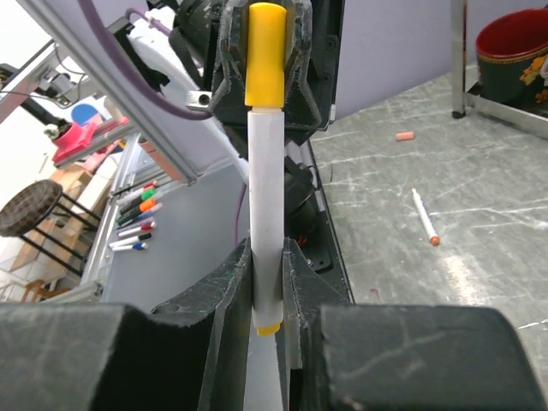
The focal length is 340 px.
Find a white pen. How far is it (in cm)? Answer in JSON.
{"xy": [432, 235], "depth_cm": 48.1}
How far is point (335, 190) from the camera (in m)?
0.623
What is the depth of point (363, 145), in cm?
66.4
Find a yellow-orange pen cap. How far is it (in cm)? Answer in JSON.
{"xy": [267, 16], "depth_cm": 9.5}
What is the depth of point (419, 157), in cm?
58.7
